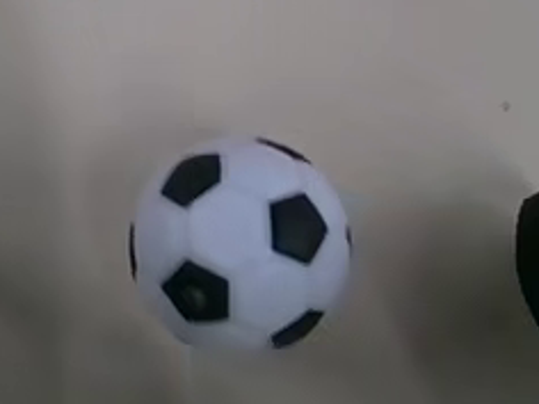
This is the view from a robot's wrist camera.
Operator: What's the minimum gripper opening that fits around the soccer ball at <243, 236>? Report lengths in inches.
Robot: Roughly 0.8 in.
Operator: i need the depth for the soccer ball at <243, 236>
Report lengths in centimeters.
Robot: I'd estimate 7.7 cm.
